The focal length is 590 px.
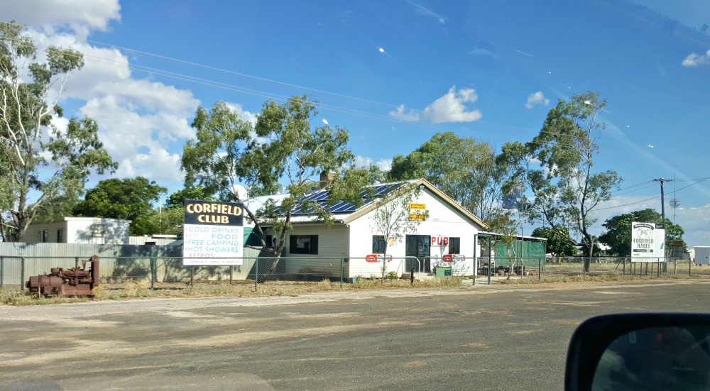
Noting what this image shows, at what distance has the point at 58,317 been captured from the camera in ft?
46.3

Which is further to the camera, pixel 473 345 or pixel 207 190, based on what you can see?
pixel 207 190

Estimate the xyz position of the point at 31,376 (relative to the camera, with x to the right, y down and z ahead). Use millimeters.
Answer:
(-4242, 2375, 7789)

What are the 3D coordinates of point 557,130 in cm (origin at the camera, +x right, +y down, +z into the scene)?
(1623, -517, 4753)

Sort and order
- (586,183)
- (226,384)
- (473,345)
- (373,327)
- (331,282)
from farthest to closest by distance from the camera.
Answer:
(586,183)
(331,282)
(373,327)
(473,345)
(226,384)

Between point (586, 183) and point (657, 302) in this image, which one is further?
point (586, 183)

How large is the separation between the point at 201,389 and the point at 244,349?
9.01 ft

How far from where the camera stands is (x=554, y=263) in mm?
38406

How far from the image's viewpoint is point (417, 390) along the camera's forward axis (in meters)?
7.25

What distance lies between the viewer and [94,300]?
18.1m

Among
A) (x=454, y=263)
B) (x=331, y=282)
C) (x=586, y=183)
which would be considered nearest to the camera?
(x=331, y=282)

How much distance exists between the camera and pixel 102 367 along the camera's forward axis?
8.41m

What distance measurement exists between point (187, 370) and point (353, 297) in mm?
12547

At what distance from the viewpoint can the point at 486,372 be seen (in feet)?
27.0

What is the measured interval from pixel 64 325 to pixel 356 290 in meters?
12.3

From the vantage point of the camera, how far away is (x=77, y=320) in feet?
44.8

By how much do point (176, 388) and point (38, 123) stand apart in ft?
98.0

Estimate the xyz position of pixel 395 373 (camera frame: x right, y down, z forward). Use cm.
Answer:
(55, 244, 814)

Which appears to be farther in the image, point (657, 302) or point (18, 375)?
point (657, 302)

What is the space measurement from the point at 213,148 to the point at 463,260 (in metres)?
15.5

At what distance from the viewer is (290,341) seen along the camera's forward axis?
10.7 metres

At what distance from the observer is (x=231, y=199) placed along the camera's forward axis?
90.8 feet

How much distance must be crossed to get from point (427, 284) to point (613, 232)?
61.2 metres
